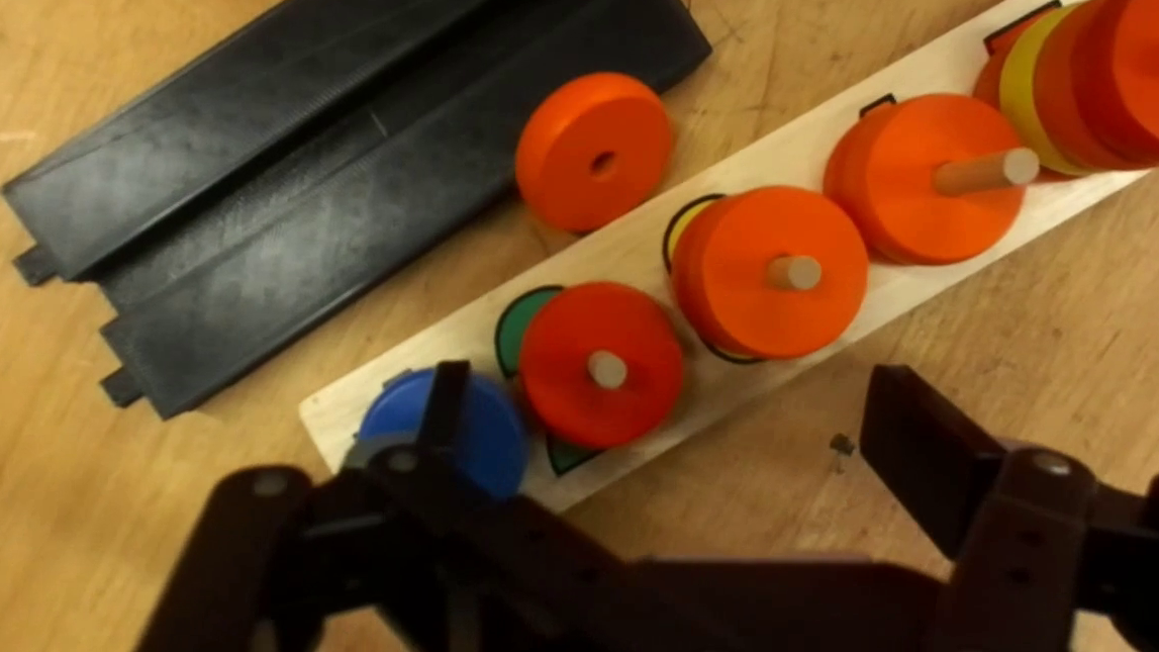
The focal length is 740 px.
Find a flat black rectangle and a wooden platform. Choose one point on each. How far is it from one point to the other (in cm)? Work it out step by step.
Flat black rectangle: at (227, 152), depth ≈ 16.3 cm
Wooden platform: at (778, 164), depth ≈ 17.3 cm
Offset across the image ≈ 12.4 cm
Depth offset = 17.3 − 16.3 = 1.0 cm
Distance = √(offset across the image² + depth offset²) = √(12.4² + 1.0²) = 12.4 cm
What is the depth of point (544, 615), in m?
0.081
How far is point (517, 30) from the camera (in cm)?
17.3
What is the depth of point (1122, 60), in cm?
13.7
